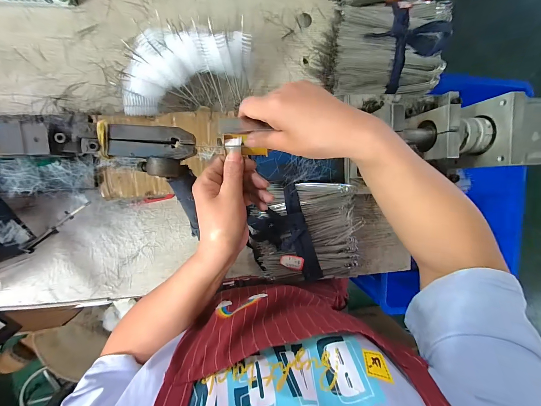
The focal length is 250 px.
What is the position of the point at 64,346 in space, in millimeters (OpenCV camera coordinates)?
(-708, 491, 856)

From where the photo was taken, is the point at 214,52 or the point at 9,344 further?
the point at 9,344

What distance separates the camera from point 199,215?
279 millimetres

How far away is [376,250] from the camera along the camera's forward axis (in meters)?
0.473

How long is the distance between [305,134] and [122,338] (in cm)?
30.4

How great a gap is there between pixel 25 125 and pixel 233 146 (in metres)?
0.201

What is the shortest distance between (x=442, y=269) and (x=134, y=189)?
1.324 ft

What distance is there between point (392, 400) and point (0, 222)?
482 mm

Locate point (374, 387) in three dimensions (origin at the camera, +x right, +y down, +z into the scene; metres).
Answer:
(0.082, 0.147, 0.199)

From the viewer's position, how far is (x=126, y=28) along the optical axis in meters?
0.382

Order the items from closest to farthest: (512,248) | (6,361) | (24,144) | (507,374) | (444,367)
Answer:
(507,374) < (444,367) < (24,144) < (512,248) < (6,361)

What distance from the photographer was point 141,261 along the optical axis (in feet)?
1.367

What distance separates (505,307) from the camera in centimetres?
23.2

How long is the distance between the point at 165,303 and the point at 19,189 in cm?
26.0

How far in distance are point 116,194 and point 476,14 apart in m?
1.605

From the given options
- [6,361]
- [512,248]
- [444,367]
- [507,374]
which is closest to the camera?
[507,374]

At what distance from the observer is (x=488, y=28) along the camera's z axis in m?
1.069

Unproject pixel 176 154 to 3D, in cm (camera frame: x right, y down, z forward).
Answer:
(-10.0, -5.1, 26.5)

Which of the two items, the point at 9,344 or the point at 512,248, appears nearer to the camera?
the point at 512,248

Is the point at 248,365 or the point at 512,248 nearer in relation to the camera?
the point at 248,365

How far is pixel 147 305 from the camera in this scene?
0.973 ft

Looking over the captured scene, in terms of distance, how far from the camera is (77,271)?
0.406 meters

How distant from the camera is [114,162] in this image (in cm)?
35.3
